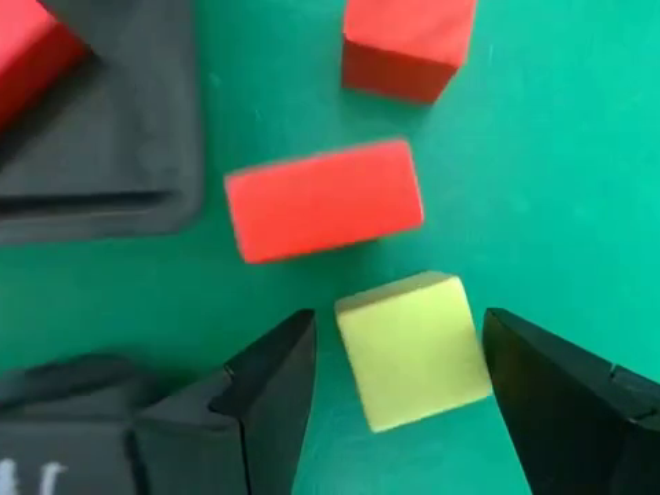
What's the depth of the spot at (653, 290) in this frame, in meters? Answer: 0.126
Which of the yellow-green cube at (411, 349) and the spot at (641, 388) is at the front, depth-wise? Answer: spot at (641, 388)
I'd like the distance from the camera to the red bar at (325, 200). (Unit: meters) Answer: 0.068
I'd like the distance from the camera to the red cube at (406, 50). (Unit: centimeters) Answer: 9.8
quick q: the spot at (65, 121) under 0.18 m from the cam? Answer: Yep
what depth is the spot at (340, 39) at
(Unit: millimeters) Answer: 127
